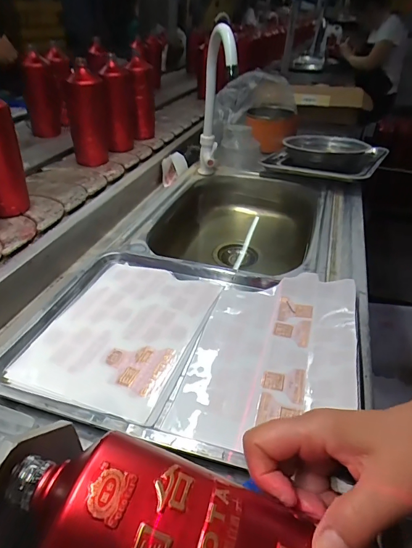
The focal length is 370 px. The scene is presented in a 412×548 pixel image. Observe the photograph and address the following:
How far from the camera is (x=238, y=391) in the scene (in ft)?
1.302

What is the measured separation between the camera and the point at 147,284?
0.541 m

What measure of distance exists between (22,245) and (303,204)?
24.75 inches

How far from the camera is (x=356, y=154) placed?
878mm

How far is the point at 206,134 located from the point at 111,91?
24.1 centimetres

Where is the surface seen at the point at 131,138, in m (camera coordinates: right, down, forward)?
(-0.196, -0.354, 0.978)

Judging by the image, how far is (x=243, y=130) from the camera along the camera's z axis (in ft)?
2.975

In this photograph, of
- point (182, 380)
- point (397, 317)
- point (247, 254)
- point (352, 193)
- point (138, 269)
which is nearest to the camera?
point (182, 380)

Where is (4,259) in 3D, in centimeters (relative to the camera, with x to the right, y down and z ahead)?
(-29.7, -2.1, 55.1)

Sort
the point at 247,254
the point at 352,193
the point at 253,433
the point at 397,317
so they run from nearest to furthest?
the point at 253,433
the point at 247,254
the point at 352,193
the point at 397,317

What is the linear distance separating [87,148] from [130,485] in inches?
31.73

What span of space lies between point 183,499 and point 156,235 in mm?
814

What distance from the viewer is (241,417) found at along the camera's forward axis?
0.366 meters

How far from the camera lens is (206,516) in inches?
7.25

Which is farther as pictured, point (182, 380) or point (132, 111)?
point (132, 111)

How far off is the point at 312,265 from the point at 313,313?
11.9cm

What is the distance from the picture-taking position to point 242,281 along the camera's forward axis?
54.7 cm

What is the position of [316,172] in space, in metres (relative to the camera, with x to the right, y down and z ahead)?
(0.243, -0.224, 0.822)

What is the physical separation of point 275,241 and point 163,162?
33.5 cm

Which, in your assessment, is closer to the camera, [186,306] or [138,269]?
[186,306]

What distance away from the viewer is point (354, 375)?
392 mm

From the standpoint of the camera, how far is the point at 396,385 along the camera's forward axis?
130.0 centimetres

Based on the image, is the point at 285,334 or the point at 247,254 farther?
the point at 247,254
